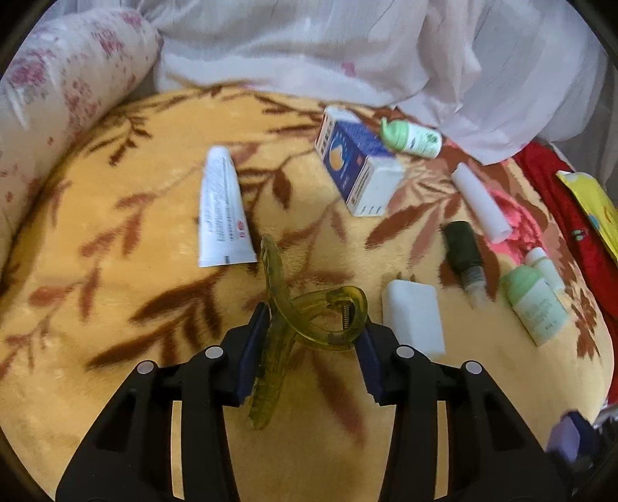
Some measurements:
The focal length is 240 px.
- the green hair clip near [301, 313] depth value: 11.1 cm
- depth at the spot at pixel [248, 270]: 15.5 cm
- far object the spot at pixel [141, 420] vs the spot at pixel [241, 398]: the spot at pixel [241, 398]
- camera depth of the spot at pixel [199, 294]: 13.7 cm
